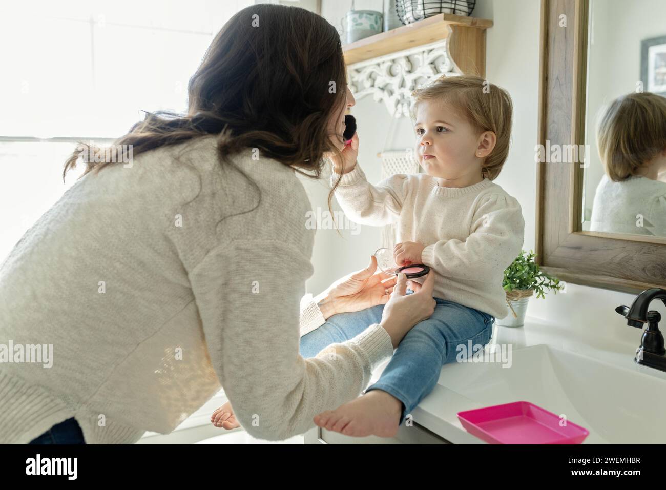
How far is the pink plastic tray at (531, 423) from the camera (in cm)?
86.3
